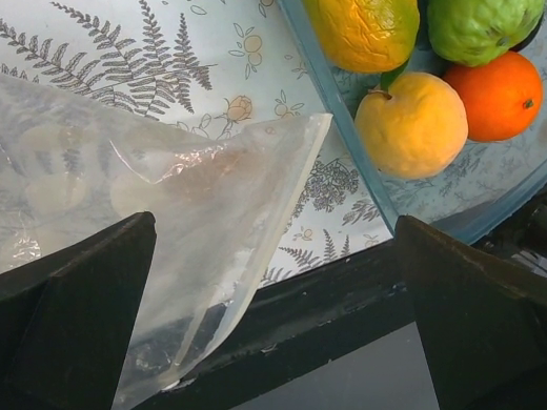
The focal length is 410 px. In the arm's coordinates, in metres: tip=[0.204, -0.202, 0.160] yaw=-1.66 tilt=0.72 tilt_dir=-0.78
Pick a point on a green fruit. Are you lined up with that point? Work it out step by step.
Green fruit: at (488, 1)
Where the gripper would land if lowered straight down: (169, 135)
Gap right in the image ≈ 0.185 m
Gap up in the image ≈ 0.084 m
Image right, in the arm's axes = (cos(yaw), sin(yaw)) = (cos(-1.66), sin(-1.66)) = (-0.089, -0.996)
Image up, in the arm's axes = (-sin(yaw), cos(yaw)) = (0.996, -0.089)
Move = gap right × image right + gap up × image up = 0.185 × (-0.089, -0.996) + 0.084 × (0.996, -0.089) = (0.067, -0.192) m
Target = tip + move = (0.204, -0.202) + (0.067, -0.192) = (0.271, -0.394) m
Length of the move = √(0.067² + (-0.192)²) = 0.203 m
Lined up (within 0.02 m)? 0.203 ≥ 0.02, so no
